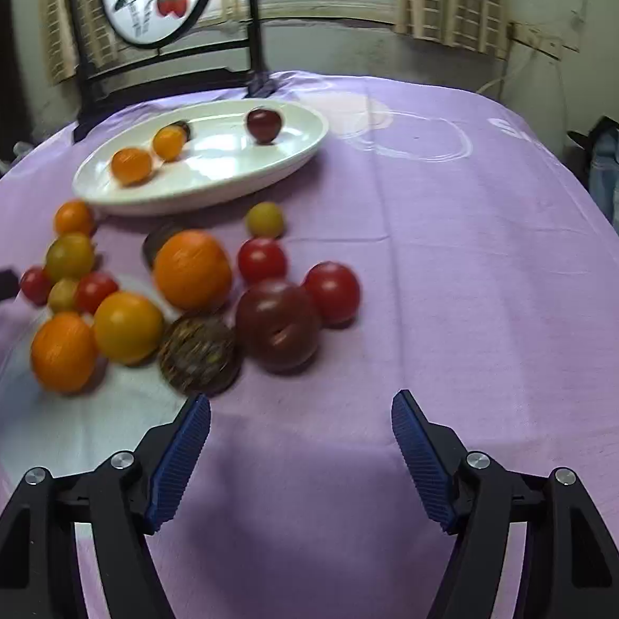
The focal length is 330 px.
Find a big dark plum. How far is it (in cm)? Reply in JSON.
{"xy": [278, 323], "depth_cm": 13.6}
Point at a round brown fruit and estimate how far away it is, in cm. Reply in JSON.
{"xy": [199, 354], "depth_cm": 14.1}
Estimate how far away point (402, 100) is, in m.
0.386
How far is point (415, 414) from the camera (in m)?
0.095
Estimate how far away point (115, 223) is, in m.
0.238
